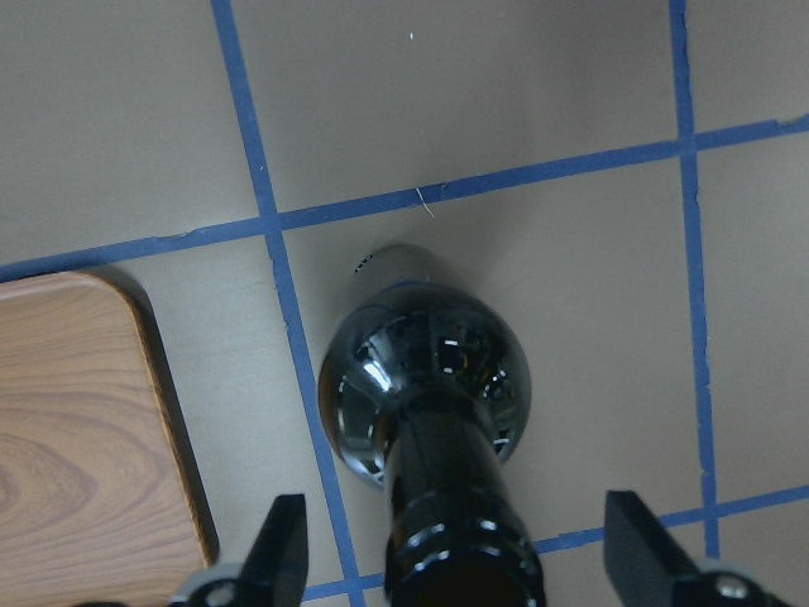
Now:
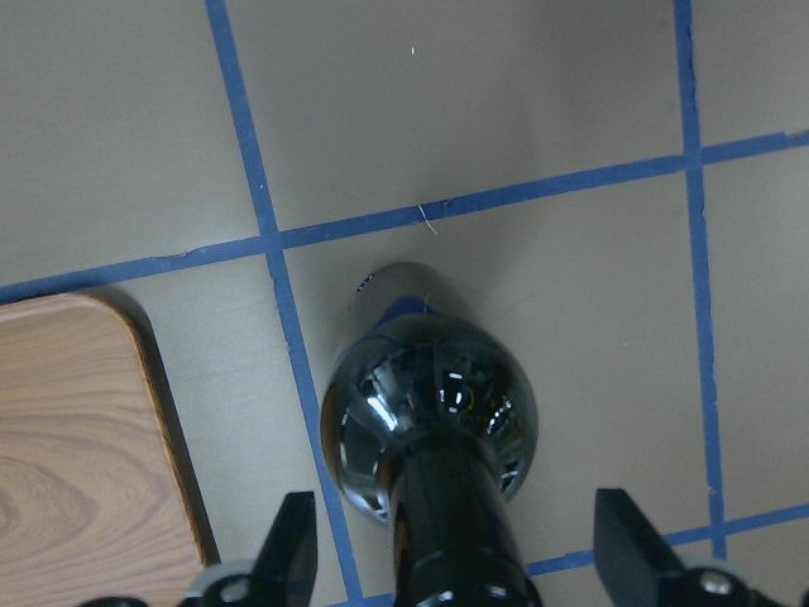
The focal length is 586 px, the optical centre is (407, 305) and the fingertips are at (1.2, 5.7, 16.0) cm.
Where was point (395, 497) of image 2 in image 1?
[390, 459]
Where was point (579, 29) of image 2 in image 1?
[576, 16]
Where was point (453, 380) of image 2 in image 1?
[448, 346]
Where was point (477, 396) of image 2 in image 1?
[472, 361]
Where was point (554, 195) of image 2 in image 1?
[550, 179]
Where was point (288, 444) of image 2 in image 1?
[286, 423]
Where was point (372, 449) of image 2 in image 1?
[368, 413]
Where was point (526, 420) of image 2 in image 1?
[519, 389]
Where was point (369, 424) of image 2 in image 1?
[365, 388]
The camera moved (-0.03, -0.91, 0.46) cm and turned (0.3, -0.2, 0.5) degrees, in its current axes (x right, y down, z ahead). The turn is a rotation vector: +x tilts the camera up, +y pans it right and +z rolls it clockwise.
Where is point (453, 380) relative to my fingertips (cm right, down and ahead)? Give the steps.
In image 1: (448, 346)
Lens distortion: small
Corrected for the turn = (448, 346) rotated by (-0.3, 0.2, -0.5) degrees = (450, 349)
Shift in y = 349 - 380 = -31 px
Pixels from centre = 349 - 305 = 44 px
Depth = (focal length * move down - pixels from centre * move ahead) / shift = (586 * (-0.91) - 44 * 0.46) / (-31) = (-533.26 - 20.24) / (-31) = -553.5 / (-31) = 17.9 cm
Right of the camera = (x - centre x) * depth / focal length = (453 - 407) * 17.9 / 586 = 1.4 cm
Down from the camera = (y - centre y) * depth / focal length = (380 - 305) * 17.9 / 586 = 2.3 cm
Offset = (right, down, depth) - fingertips = (1.4, 2.3, 17.9) - (1.2, 5.7, 16.0) = (0.2, -3.4, 1.9) cm
Between the fingers? no
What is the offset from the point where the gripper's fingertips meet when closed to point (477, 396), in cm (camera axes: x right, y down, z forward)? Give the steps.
In image 1: (472, 361)
Lens distortion: small
Corrected for the turn = (472, 361) rotated by (-0.3, 0.2, -0.5) degrees = (475, 364)
Shift in y = 364 - 396 = -32 px
Pixels from centre = 364 - 305 = 59 px
Depth = (focal length * move down - pixels from centre * move ahead) / shift = (586 * (-0.91) - 59 * 0.46) / (-32) = (-533.26 - 27.14) / (-32) = -560.4 / (-32) = 17.5 cm
Right of the camera = (x - centre x) * depth / focal length = (477 - 407) * 17.5 / 586 = 2.1 cm
Down from the camera = (y - centre y) * depth / focal length = (396 - 305) * 17.5 / 586 = 2.7 cm
Offset = (right, down, depth) - fingertips = (2.1, 2.7, 17.5) - (1.2, 5.7, 16.0) = (0.9, -3.0, 1.5) cm
Between the fingers? no
